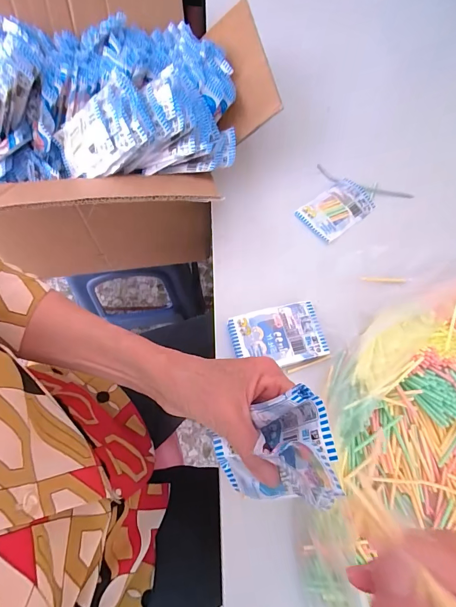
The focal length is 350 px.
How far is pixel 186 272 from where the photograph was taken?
0.960m

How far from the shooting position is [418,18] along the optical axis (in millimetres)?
917

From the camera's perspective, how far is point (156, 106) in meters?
0.432

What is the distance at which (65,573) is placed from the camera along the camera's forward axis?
0.253 meters

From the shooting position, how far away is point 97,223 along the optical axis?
564 millimetres

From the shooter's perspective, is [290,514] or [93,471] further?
[290,514]

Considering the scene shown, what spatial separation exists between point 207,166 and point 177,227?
14.6 centimetres

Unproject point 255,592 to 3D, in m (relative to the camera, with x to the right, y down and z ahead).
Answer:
(0.027, 0.287, 0.347)

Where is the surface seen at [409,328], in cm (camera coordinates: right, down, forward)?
(20.2, 2.8, 38.8)

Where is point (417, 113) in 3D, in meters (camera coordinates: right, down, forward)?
(0.601, -0.604, 1.107)

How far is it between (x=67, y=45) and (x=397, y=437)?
0.713m

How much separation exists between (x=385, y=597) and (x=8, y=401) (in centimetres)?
23.5

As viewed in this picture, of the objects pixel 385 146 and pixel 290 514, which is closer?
pixel 290 514

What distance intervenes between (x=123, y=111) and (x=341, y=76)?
98.7 cm

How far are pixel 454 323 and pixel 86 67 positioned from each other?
56.6 centimetres

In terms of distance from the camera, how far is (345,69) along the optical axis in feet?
3.635

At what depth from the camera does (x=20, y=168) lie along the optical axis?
504 mm

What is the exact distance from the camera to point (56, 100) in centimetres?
47.5

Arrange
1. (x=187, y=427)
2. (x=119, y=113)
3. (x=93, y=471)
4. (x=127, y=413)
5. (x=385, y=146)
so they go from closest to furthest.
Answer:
(x=93, y=471) → (x=119, y=113) → (x=127, y=413) → (x=187, y=427) → (x=385, y=146)

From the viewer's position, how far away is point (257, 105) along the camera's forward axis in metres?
0.459

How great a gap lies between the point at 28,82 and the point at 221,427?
0.506 m

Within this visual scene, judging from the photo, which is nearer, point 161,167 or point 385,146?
point 161,167

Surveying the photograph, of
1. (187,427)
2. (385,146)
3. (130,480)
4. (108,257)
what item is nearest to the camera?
(130,480)
